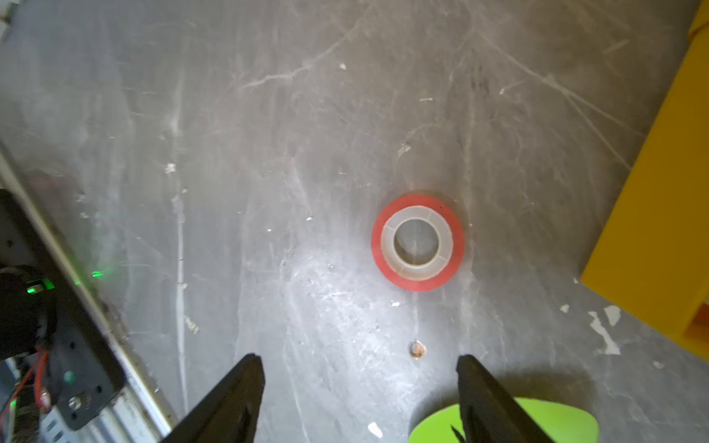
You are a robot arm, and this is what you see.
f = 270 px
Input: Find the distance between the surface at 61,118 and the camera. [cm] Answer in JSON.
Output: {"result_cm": 21.6}
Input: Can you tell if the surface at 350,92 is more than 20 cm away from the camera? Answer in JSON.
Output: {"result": false}
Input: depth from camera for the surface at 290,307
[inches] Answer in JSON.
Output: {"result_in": 7.0}
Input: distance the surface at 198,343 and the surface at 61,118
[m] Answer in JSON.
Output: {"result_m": 0.206}
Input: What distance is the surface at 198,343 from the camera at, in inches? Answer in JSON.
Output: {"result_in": 7.8}
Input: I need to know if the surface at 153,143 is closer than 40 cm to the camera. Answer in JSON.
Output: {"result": true}
